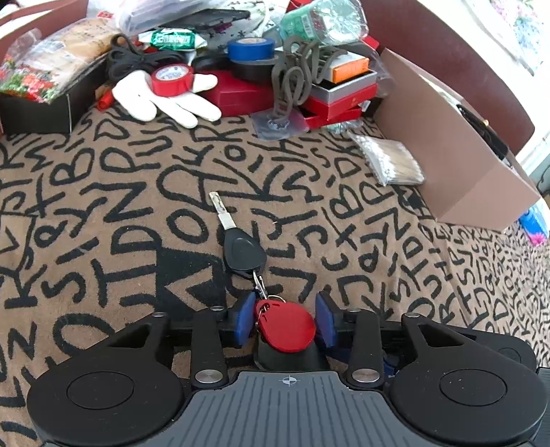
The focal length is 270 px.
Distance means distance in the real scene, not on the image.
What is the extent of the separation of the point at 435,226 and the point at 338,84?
0.677ft

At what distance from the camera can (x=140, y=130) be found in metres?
0.216

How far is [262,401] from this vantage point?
51 millimetres

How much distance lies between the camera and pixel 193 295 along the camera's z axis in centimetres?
15.1

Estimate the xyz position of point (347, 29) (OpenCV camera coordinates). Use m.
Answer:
(0.070, -0.196, 0.208)

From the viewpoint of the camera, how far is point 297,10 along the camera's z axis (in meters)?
0.223

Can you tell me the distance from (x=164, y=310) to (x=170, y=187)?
0.307 ft

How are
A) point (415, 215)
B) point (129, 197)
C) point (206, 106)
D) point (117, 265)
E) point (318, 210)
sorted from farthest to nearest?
point (415, 215)
point (206, 106)
point (318, 210)
point (129, 197)
point (117, 265)

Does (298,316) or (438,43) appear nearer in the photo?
(298,316)

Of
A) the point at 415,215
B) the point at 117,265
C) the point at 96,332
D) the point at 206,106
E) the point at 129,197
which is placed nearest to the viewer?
the point at 96,332

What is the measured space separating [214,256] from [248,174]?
88 millimetres

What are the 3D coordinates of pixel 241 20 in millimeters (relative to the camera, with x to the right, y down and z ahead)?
(-46, -265, 273)

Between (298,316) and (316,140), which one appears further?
(316,140)

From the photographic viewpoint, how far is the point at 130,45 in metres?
0.218

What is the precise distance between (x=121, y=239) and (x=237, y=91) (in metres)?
0.194

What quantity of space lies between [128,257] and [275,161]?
160 millimetres

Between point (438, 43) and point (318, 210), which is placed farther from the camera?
point (438, 43)

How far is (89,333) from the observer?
0.366ft

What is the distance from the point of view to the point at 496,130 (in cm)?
55.1

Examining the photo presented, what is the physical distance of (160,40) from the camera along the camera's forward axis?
0.228 meters

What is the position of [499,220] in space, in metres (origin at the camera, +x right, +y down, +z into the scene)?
(0.382, -0.010, 0.337)

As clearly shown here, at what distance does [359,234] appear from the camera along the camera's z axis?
235 mm

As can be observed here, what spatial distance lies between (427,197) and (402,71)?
21.1 cm
